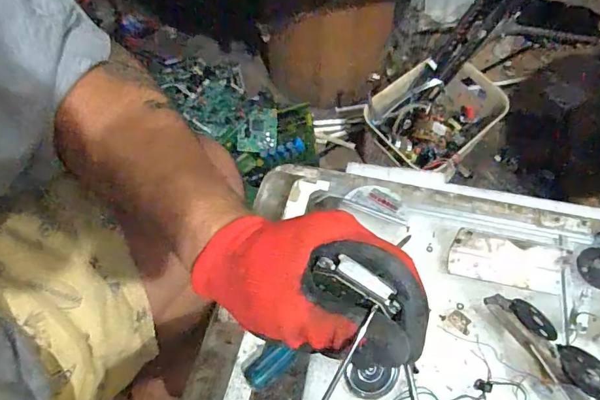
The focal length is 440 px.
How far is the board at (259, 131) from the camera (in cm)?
92.7
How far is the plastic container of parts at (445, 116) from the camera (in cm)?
91.7
